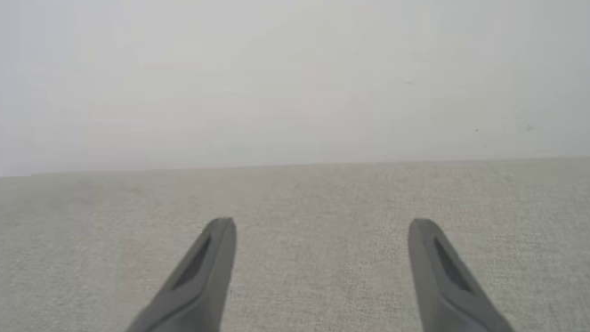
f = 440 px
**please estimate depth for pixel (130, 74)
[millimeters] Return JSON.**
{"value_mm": 673}

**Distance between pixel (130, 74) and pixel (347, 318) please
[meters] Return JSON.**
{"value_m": 0.553}

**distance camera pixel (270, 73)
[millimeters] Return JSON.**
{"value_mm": 617}

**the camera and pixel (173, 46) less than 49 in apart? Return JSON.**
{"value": true}

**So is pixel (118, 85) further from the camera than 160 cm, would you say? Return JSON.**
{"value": false}

